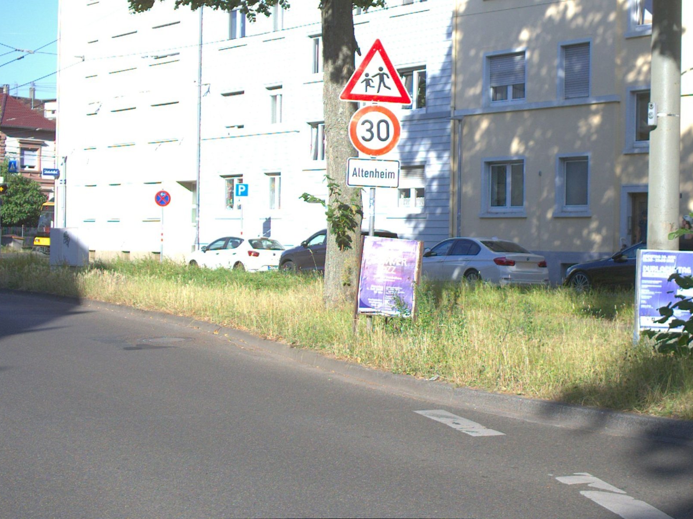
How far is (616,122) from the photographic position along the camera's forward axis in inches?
1481

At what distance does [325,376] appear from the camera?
47.4ft

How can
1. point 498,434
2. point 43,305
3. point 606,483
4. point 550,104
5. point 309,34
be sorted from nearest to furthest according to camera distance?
point 606,483
point 498,434
point 43,305
point 550,104
point 309,34

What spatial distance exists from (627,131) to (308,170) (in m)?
14.6

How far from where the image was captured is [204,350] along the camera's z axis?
1740 centimetres

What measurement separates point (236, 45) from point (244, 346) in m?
36.3

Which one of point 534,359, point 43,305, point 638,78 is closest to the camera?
point 534,359

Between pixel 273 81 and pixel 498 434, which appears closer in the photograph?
pixel 498 434

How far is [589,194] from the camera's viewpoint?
129 ft

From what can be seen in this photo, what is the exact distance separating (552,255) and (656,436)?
24725 mm

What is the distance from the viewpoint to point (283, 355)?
1689 centimetres

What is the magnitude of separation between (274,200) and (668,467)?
42.3 meters

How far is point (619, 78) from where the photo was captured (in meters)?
37.6

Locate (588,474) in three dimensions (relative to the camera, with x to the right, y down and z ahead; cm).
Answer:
(143, 126, 876)

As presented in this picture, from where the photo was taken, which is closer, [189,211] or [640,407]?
[640,407]

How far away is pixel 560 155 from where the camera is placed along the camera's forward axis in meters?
39.3

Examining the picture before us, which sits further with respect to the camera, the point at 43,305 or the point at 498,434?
the point at 43,305

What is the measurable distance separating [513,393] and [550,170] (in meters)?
28.0

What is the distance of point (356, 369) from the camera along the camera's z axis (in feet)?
48.5

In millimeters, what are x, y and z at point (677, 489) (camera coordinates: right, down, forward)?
(1864, 1291, 8369)

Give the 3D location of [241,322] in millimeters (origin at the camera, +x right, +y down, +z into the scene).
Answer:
(-1413, 850, 20073)

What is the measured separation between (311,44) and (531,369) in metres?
37.3

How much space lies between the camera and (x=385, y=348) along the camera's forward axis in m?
14.8
